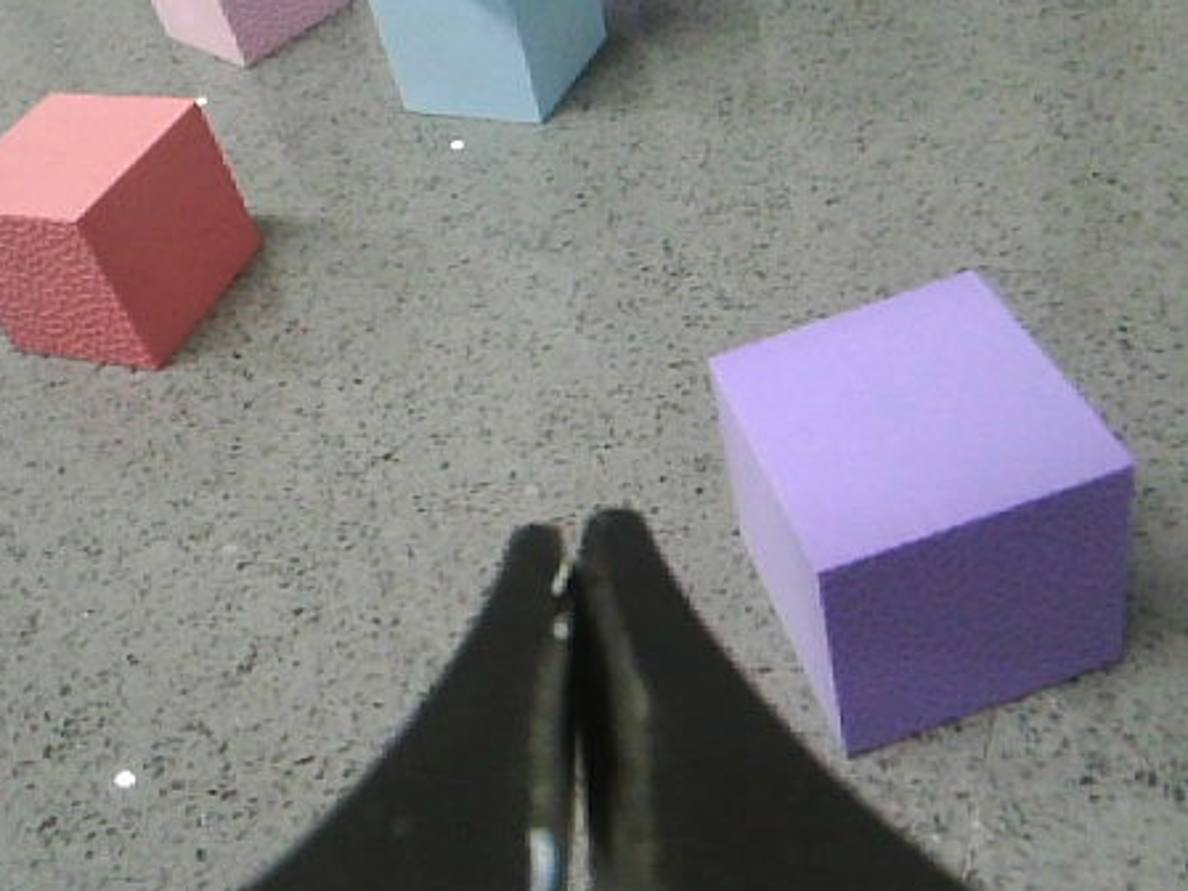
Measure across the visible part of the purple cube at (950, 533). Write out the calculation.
True size ~ 8.3 cm
Edge pixels: (870, 307), (1009, 699)
Size in pixels = sqrt((1009 - 870)**2 + (699 - 307)**2) = 416 px
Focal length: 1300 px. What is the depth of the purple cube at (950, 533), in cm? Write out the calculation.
Distance from the camera = focal length * true size / size in pixels = 1300 * 8.3 / 416 = 25.9 cm
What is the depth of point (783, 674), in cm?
28.3
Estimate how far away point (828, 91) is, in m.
0.450
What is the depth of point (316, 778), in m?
0.287
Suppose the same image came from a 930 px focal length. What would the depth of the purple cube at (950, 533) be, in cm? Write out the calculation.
Distance from the camera = focal length * true size / size in pixels = 930 * 8.3 / 416 = 18.6 cm
